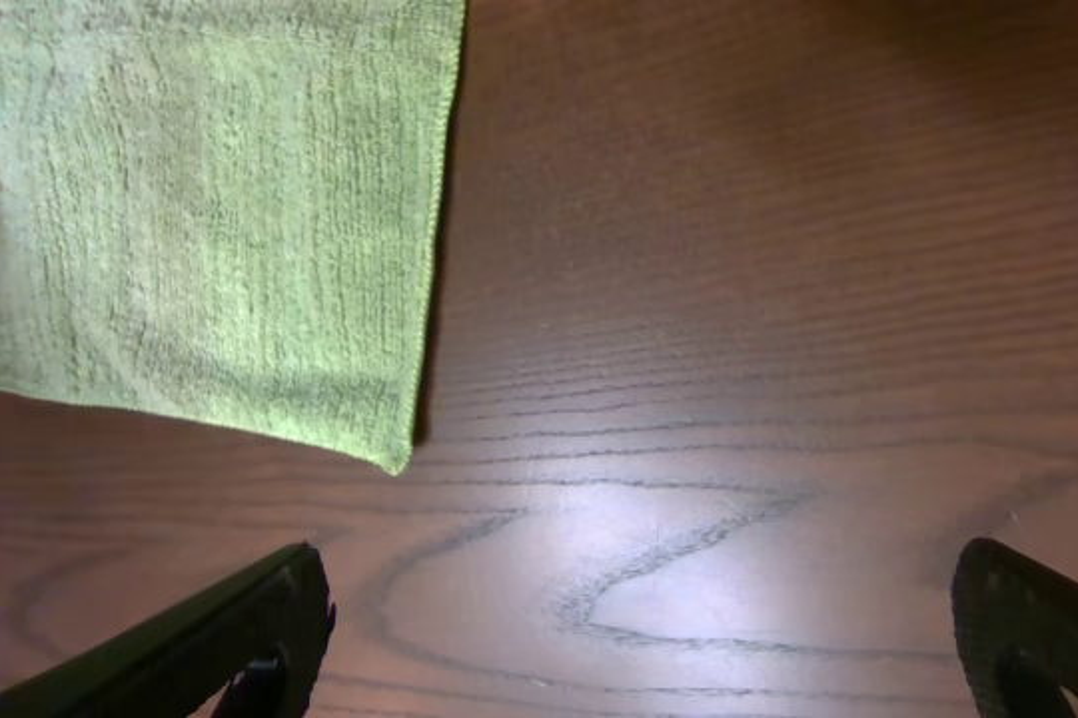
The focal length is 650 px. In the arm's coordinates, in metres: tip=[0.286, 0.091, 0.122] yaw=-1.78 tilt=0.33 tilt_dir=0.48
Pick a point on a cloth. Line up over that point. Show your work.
Cloth: pixel (222, 126)
Where the gripper would land: (715, 390)
Gap right in the image ~ -0.189 m
Gap up in the image ~ 0.093 m
Image right, in the arm's axes = (cos(yaw), sin(yaw)) = (cos(-1.78), sin(-1.78)) = (-0.208, -0.978)
Image up, in the arm's axes = (-sin(yaw), cos(yaw)) = (0.978, -0.208)
Move = gap right * image right + gap up * image up = -0.189 * (-0.208, -0.978) + 0.093 * (0.978, -0.208) = (0.130, 0.165) m
New position = tip + move = (0.286, 0.091) + (0.130, 0.165) = (0.416, 0.256) m
Length of the move = sqrt(0.130**2 + 0.165**2) = 0.210 m
Lined up already (within 0.02 m)? 0.210 >= 0.02, so no
